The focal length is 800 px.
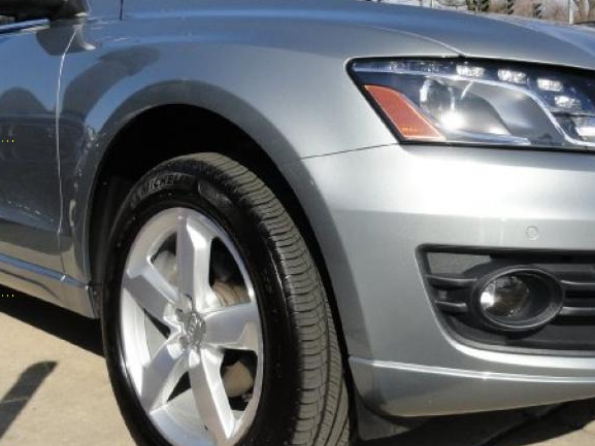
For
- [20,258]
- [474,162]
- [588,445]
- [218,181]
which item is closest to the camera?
[474,162]

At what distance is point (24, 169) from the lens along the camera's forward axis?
264 cm

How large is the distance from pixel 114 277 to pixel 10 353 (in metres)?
1.22

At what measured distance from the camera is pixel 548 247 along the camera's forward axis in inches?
63.2

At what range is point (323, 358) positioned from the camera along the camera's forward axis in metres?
1.75

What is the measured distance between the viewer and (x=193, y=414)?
85.0 inches

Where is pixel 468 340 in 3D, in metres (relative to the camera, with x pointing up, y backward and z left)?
(-0.24, -1.66, -0.35)

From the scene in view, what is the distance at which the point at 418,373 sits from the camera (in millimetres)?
1672

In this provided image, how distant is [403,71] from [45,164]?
1.31 meters

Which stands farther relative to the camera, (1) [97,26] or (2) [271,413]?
(1) [97,26]

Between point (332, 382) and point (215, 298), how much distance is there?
426 mm

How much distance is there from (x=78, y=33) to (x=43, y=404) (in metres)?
1.21

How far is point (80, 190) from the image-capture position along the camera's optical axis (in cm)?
238

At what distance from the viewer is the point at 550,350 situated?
1.68 m

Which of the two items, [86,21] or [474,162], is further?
[86,21]

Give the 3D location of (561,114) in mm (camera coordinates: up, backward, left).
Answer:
(232, -1692, -565)

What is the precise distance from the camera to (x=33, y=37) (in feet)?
8.76

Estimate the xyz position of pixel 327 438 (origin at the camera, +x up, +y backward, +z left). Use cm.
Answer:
(-48, -181, -7)

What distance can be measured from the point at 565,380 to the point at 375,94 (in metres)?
0.71

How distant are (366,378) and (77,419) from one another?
1.22 m

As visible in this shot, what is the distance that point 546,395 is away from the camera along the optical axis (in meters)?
1.69

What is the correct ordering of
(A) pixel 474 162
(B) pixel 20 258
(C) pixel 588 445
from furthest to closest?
1. (B) pixel 20 258
2. (C) pixel 588 445
3. (A) pixel 474 162
